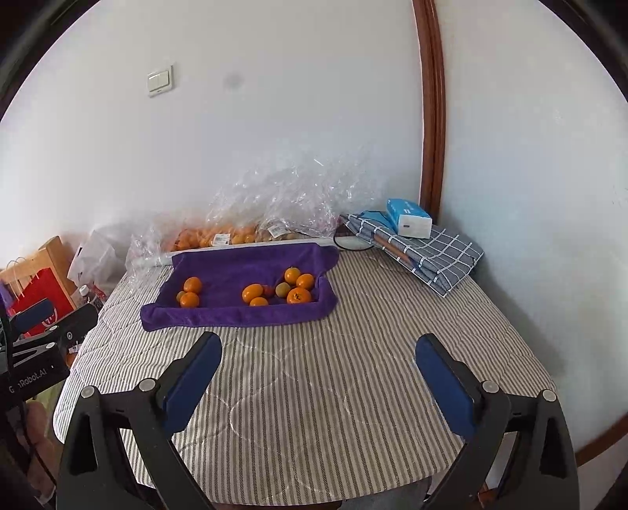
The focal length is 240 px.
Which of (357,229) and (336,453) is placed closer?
(336,453)

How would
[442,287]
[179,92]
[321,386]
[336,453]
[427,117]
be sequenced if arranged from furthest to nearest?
[427,117], [179,92], [442,287], [321,386], [336,453]

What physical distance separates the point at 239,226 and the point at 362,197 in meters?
0.361

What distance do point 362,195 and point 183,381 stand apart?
27.27 inches

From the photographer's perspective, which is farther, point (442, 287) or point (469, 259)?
point (469, 259)

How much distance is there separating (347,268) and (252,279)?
0.206 m

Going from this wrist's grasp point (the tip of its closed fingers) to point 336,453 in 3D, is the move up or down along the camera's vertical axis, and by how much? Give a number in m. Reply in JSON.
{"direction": "down", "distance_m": 0.176}

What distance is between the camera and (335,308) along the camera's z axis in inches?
16.64

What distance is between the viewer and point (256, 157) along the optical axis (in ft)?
1.988

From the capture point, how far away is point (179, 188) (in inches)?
23.96

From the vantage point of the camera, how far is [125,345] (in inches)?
13.22

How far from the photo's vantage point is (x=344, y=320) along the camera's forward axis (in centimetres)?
39.8

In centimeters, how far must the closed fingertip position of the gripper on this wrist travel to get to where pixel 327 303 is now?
27.5

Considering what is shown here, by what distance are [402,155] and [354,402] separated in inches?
26.80

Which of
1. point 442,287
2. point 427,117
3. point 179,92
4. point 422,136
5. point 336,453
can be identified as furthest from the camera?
point 422,136

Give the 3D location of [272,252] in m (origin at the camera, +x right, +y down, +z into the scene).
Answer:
(-0.106, -0.032, 0.547)

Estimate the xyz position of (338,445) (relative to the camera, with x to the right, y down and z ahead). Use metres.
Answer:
(0.023, 0.207, 0.224)

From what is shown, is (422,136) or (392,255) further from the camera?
(422,136)

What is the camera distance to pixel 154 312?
0.370 meters

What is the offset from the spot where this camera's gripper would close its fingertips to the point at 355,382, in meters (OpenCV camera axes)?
(0.049, 0.120, 0.168)

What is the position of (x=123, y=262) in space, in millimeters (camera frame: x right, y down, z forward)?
(-654, -13, 614)

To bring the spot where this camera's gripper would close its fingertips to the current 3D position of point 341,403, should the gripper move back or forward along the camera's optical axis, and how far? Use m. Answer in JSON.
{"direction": "forward", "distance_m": 0.143}

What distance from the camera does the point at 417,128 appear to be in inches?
24.35

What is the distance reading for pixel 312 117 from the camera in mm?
572

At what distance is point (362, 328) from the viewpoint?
0.380 m

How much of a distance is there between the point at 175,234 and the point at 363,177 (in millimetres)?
568

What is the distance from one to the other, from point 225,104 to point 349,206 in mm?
449
